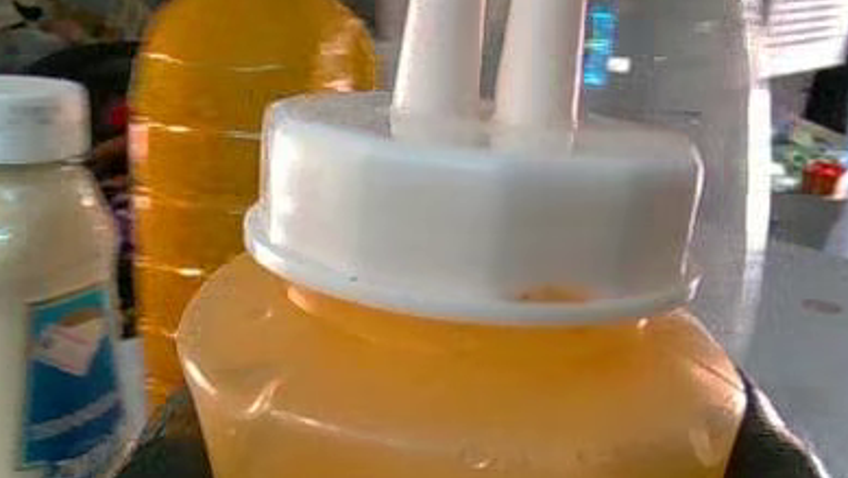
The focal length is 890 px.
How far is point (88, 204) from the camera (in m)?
0.248
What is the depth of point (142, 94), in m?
0.195
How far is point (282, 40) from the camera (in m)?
0.187
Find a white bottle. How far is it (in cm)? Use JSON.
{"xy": [22, 236], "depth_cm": 23.8}
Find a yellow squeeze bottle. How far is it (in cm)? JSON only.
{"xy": [469, 407], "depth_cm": 5.9}
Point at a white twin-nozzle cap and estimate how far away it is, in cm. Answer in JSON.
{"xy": [426, 199], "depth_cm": 5.7}
